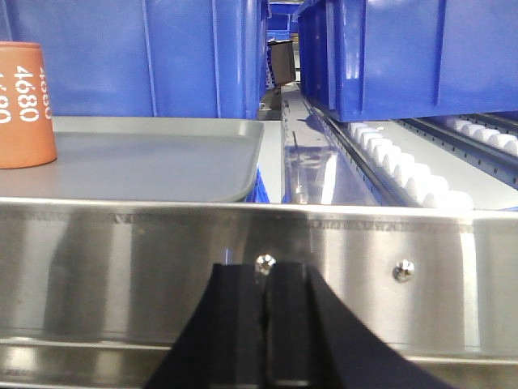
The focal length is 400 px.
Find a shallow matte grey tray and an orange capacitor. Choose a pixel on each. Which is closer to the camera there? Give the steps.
Shallow matte grey tray: pixel (162, 162), depth ≈ 31.1 cm
Orange capacitor: pixel (24, 105), depth ≈ 26.8 cm
Comparison: 26.8 < 31.1
Closer to the camera: orange capacitor
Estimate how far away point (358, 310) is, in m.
0.163
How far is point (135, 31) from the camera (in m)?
0.393
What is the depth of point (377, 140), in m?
0.427
